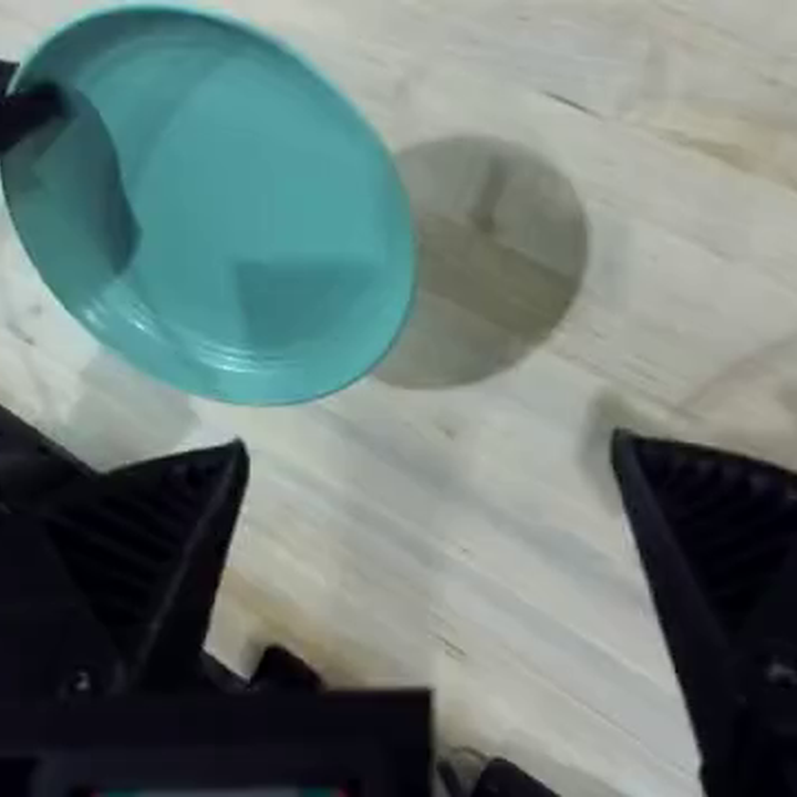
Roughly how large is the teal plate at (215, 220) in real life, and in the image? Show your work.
True span ≈ 17.0 cm
Edges: (45, 43), (371, 369)
Span in the image = √((371 - 45)² + (369 - 43)²) = 461 px
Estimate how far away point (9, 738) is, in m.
0.111
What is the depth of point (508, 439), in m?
0.501
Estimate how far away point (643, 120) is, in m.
0.461
